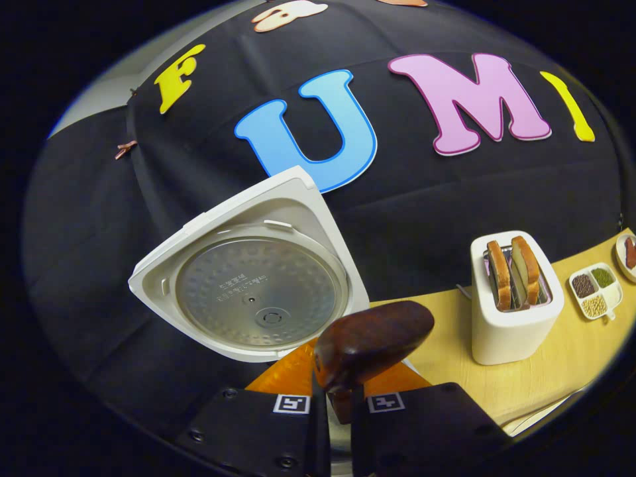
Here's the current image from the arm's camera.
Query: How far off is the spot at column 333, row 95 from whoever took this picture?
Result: 35.6 cm
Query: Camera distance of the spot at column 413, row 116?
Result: 33.7 cm
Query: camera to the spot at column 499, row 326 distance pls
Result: 16.5 cm
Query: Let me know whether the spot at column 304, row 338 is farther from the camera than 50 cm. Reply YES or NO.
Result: NO
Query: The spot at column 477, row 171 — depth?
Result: 34.6 cm
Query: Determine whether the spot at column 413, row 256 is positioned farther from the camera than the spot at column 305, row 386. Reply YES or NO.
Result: YES
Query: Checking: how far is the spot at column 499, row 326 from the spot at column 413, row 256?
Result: 32.5 cm
